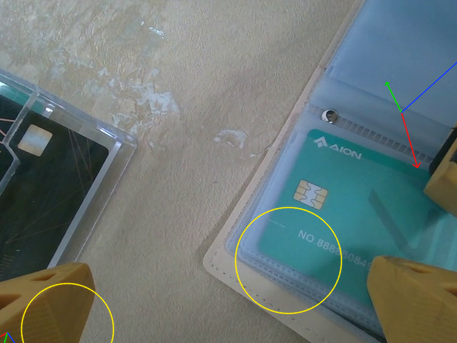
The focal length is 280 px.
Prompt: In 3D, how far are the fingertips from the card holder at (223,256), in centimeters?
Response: About 2.4 cm straight-line.

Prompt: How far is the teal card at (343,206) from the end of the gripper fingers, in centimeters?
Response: About 5.0 cm.

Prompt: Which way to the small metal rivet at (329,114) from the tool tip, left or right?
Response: The answer is right.

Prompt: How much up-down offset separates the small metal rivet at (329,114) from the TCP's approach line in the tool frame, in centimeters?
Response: Target offset 4.1 cm up.

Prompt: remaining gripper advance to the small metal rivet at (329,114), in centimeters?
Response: Looks like 4.8 cm.

